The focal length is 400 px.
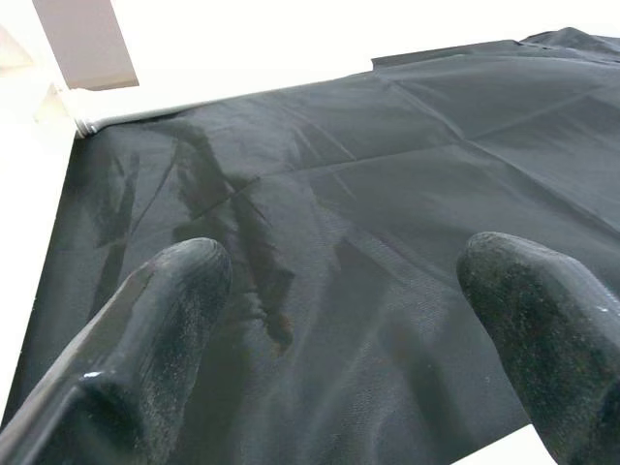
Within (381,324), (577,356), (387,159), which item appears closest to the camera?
(577,356)

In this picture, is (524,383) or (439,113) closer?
(524,383)

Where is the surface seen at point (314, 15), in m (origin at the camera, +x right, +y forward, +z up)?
(0.000, 0.503, 0.279)

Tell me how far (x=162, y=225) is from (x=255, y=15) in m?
0.33

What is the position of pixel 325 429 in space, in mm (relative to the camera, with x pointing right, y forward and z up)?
(5, 157, -79)

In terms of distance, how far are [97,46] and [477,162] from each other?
0.43 metres

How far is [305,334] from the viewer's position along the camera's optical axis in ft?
0.65

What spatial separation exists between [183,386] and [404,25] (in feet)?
1.95

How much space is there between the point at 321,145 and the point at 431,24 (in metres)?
0.34

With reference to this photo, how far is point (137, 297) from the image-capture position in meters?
0.07

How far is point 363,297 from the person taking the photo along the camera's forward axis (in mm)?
214

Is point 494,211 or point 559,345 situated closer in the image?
point 559,345

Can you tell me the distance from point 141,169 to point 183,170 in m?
0.04

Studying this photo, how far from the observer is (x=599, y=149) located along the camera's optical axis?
32.9 cm

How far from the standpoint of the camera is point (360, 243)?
251 millimetres

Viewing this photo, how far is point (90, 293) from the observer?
230 millimetres

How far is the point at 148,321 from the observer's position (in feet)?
0.21

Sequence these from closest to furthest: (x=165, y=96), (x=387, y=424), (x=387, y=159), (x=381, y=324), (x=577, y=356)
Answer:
(x=577, y=356) < (x=387, y=424) < (x=381, y=324) < (x=387, y=159) < (x=165, y=96)

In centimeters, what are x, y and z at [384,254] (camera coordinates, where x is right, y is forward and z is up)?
(4.2, 24.1, -1.3)

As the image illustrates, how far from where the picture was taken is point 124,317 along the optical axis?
63 mm

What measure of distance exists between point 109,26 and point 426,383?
19.45 inches

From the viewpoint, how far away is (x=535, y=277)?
7.1 cm

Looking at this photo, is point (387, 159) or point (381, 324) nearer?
point (381, 324)
